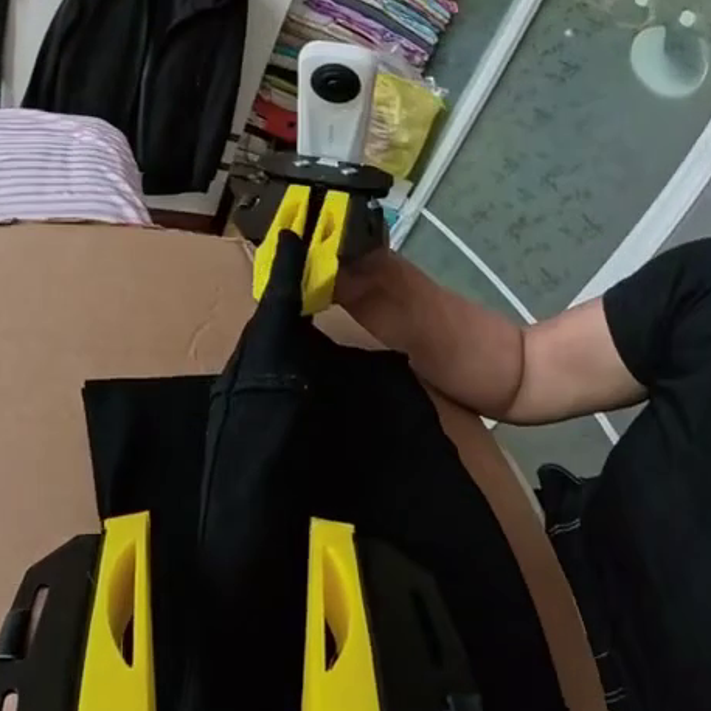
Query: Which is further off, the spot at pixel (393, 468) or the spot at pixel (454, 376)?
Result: spot at pixel (454, 376)
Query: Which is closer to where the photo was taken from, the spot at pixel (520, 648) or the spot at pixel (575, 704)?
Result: spot at pixel (520, 648)
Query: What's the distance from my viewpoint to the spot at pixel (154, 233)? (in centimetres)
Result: 62.5
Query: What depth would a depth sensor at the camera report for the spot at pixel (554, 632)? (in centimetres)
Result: 42.6
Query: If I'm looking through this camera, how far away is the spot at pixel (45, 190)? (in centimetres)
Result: 66.3
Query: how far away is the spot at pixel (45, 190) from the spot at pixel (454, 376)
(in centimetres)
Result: 74.0
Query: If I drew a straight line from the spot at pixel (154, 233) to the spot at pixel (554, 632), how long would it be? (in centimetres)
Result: 75.0
